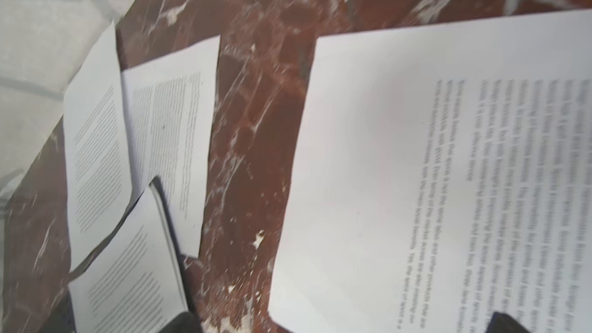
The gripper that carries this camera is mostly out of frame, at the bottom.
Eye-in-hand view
Report fingertip-to-sheet at (530, 166) range. Report lengths in millimetres. Number only. 124
